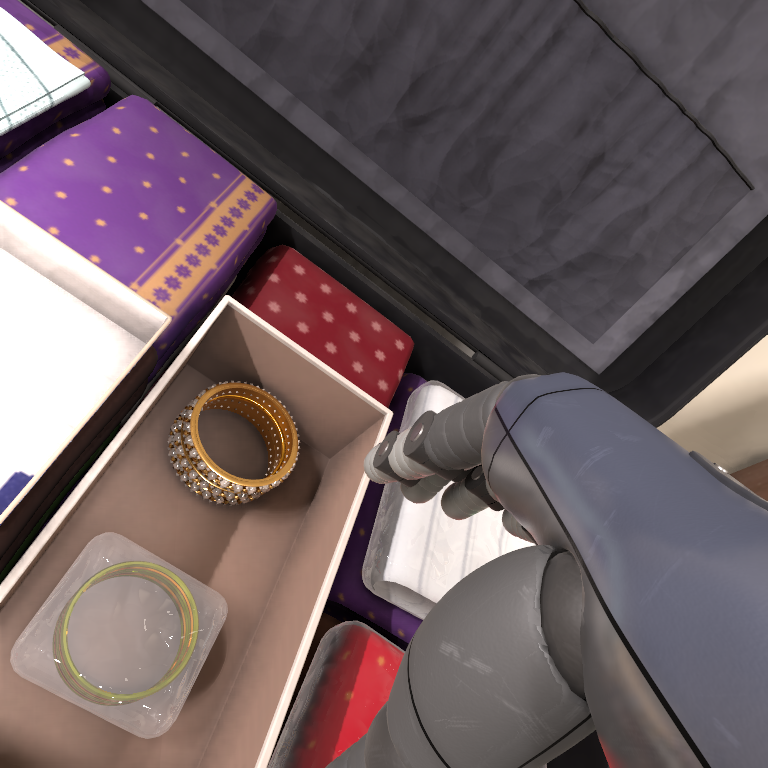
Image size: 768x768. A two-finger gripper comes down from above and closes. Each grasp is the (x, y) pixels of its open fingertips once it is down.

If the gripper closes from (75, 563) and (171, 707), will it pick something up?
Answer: No

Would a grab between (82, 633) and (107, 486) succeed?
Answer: No

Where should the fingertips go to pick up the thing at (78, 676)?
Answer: [[52, 721], [178, 563]]

